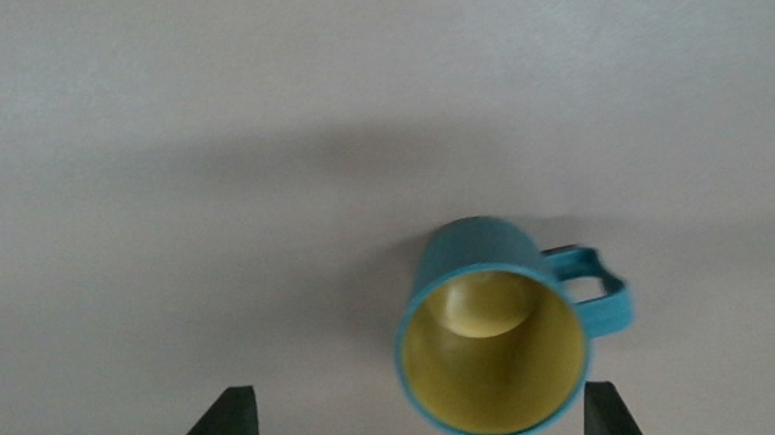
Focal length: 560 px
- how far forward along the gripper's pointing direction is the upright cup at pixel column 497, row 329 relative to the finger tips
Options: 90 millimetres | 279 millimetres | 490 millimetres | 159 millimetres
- 159 millimetres
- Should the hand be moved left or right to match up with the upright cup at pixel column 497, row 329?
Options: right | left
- right
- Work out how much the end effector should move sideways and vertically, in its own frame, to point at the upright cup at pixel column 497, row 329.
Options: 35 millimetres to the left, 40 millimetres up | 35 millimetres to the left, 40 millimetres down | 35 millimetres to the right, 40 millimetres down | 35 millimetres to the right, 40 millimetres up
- 35 millimetres to the right, 40 millimetres down
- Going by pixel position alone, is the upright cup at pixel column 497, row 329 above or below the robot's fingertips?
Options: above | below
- above
